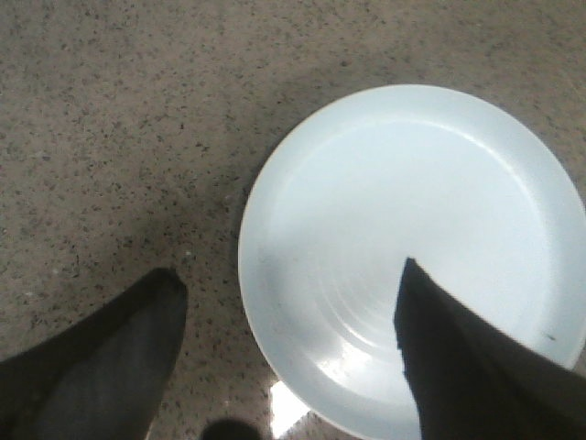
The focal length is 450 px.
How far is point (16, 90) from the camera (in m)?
0.239
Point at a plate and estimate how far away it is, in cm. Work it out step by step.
Position in the image: (424, 173)
Opposite edges: (252, 328), (568, 179)
Size in the image = sqrt((568 - 252)^2 + (328 - 179)^2) = 349 px
True size: about 18.4 cm
Depth = focal length * true size / size in the image = 450 * 18.4 / 349 = 23.7 cm
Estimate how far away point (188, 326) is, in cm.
22.6
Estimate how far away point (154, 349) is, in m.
0.096
